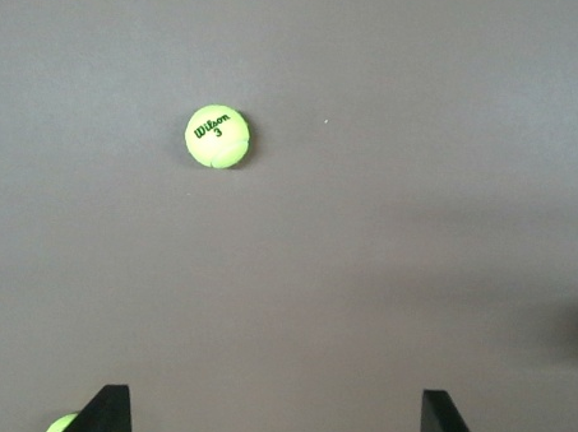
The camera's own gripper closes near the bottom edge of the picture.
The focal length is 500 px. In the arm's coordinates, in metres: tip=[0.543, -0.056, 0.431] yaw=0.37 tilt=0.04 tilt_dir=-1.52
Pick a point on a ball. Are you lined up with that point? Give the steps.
Ball: at (217, 135)
Spot straight below the gripper: (304, 237)
Offset right in the picture ≈ -0.088 m
Offset up in the picture ≈ 0.119 m
Picture right, in the arm's axes = (cos(yaw), sin(yaw)) = (cos(0.37), sin(0.37)) = (0.932, 0.362)
Picture up, in the arm's axes = (-sin(yaw), cos(yaw)) = (-0.362, 0.932)
Move = offset right · picture right + offset up · picture up = -0.088 · (0.932, 0.362) + 0.119 · (-0.362, 0.932) = (-0.125, 0.079) m
Target = tip + move = (0.543, -0.056) + (-0.125, 0.079) = (0.418, 0.023) m
Length of the move = √((-0.125)² + 0.079²) = 0.148 m
Lined up (within 0.02 m)? 0.148 ≥ 0.02, so no
